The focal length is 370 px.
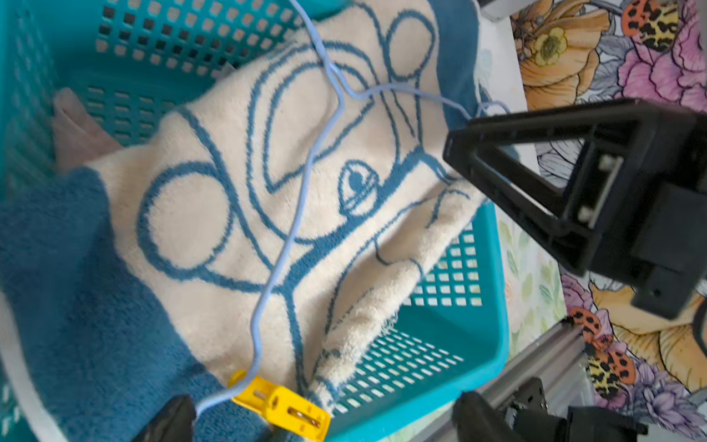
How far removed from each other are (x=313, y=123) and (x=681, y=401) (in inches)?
30.27

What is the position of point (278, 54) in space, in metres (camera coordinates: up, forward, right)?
(0.088, 0.205, -0.043)

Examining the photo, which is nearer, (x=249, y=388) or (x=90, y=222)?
(x=90, y=222)

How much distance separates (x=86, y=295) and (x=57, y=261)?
0.016 meters

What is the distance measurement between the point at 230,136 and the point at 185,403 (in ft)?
0.379

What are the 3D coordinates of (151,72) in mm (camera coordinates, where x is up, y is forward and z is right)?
(97, 247, -141)

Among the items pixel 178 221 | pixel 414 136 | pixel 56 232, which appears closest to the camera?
pixel 56 232

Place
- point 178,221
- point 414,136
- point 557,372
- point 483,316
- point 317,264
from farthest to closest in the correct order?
point 557,372
point 483,316
point 414,136
point 317,264
point 178,221

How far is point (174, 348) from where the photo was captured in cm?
15.0

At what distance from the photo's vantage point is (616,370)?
27.77 inches

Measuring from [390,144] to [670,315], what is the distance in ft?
0.549

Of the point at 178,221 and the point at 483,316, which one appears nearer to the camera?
the point at 178,221

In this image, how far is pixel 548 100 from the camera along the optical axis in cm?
73.3

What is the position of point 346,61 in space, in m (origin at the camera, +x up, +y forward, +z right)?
(0.094, 0.232, -0.006)

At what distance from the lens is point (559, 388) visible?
0.639 m

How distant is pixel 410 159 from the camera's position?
0.273 metres

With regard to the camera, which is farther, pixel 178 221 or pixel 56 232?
pixel 178 221

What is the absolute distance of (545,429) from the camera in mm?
461

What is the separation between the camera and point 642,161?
145mm

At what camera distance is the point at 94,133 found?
0.218m

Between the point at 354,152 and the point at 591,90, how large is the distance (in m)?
0.638

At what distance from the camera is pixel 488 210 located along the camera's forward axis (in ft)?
1.132

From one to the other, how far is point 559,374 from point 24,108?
2.437 feet
